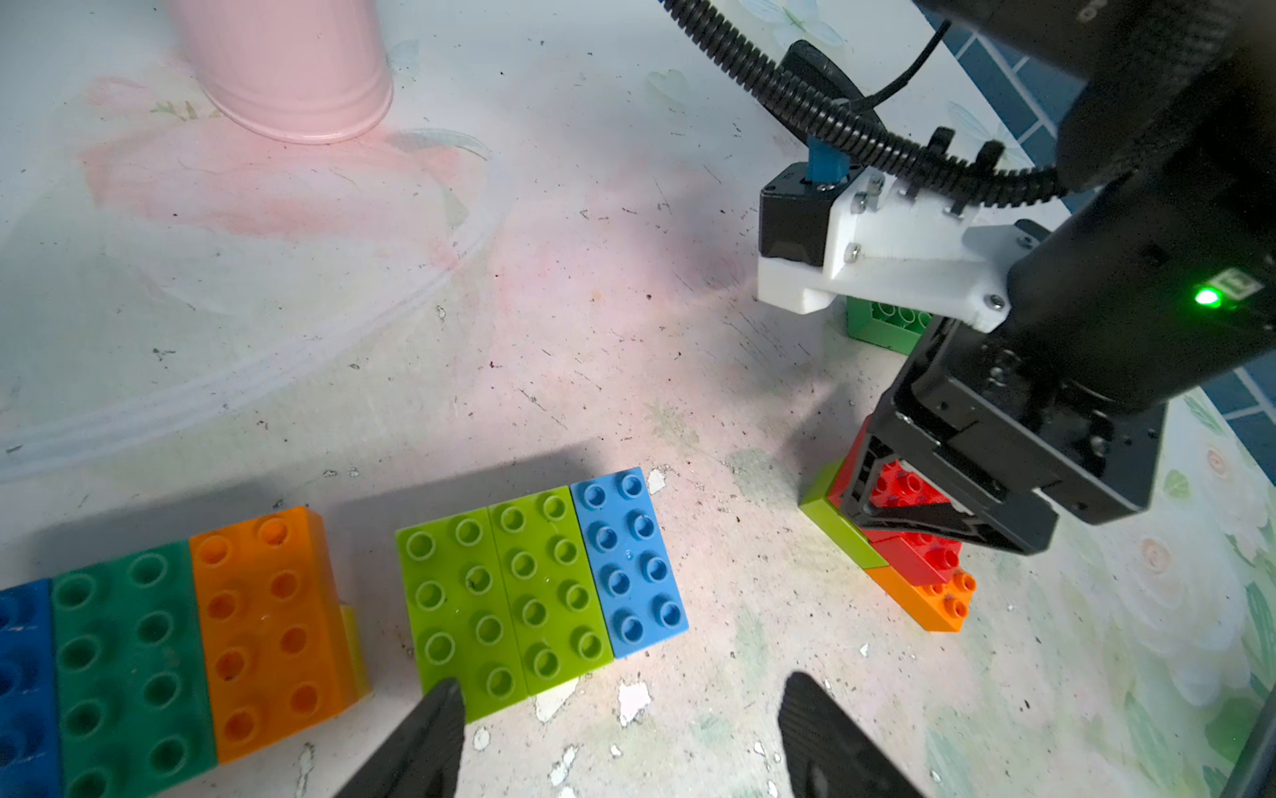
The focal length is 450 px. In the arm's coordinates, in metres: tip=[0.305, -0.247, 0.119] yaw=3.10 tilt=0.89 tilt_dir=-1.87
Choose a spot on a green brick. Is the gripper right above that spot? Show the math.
Green brick: at (560, 627)
Where the gripper would land: (564, 656)
Gap right in the image ≈ -0.002 m
Gap up in the image ≈ 0.009 m
Image right, in the arm's axes = (cos(yaw), sin(yaw)) = (cos(3.10), sin(3.10)) = (-0.999, 0.042)
Image up, in the arm's axes = (-sin(yaw), cos(yaw)) = (-0.042, -0.999)
Move = gap right × image right + gap up × image up = -0.002 × (-0.999, 0.042) + 0.009 × (-0.042, -0.999) = (0.002, -0.009) m
Goal = tip + move = (0.305, -0.247) + (0.002, -0.009) = (0.307, -0.256) m
Length of the move = √(0.002² + (-0.009)²) = 0.009 m
Lined up (within 0.02 m)? 0.009 < 0.02, so yes
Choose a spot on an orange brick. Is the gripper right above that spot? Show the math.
Orange brick: at (276, 646)
Where the gripper would land: (564, 656)
Gap right in the image ≈ -0.089 m
Gap up in the image ≈ 0.004 m
Image right, in the arm's axes = (cos(yaw), sin(yaw)) = (cos(3.10), sin(3.10)) = (-0.999, 0.042)
Image up, in the arm's axes = (-sin(yaw), cos(yaw)) = (-0.042, -0.999)
Move = gap right × image right + gap up × image up = -0.089 × (-0.999, 0.042) + 0.004 × (-0.042, -0.999) = (0.089, -0.008) m
Goal = tip + move = (0.305, -0.247) + (0.089, -0.008) = (0.394, -0.255) m
Length of the move = √(0.089² + (-0.008)²) = 0.089 m
Lined up (within 0.02 m)? 0.089 ≥ 0.02, so no
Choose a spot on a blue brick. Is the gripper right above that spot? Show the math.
Blue brick: at (627, 552)
Where the gripper would land: (564, 656)
Gap right in the image ≈ 0.023 m
Gap up in the image ≈ 0.034 m
Image right, in the arm's axes = (cos(yaw), sin(yaw)) = (cos(3.10), sin(3.10)) = (-0.999, 0.042)
Image up, in the arm's axes = (-sin(yaw), cos(yaw)) = (-0.042, -0.999)
Move = gap right × image right + gap up × image up = 0.023 × (-0.999, 0.042) + 0.034 × (-0.042, -0.999) = (-0.024, -0.033) m
Goal = tip + move = (0.305, -0.247) + (-0.024, -0.033) = (0.281, -0.280) m
Length of the move = √((-0.024)² + (-0.033)²) = 0.041 m
Lined up (within 0.02 m)? 0.041 ≥ 0.02, so no
